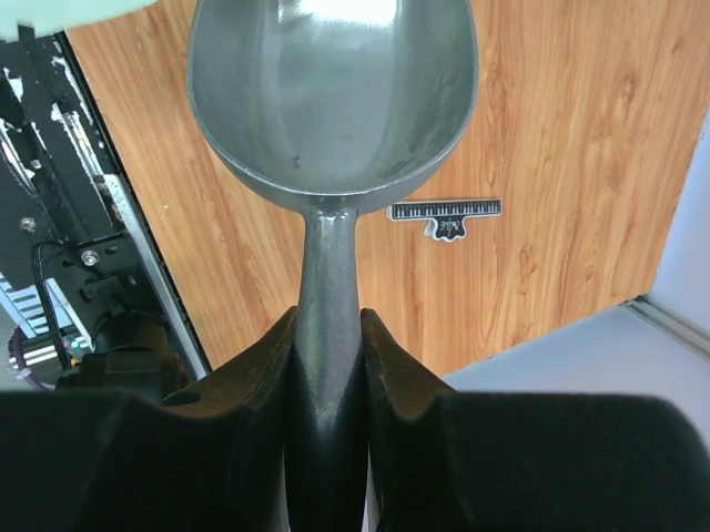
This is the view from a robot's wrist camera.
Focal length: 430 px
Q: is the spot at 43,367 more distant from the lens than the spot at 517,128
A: no
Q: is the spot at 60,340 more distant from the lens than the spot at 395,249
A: no
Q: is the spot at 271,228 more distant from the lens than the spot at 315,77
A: yes
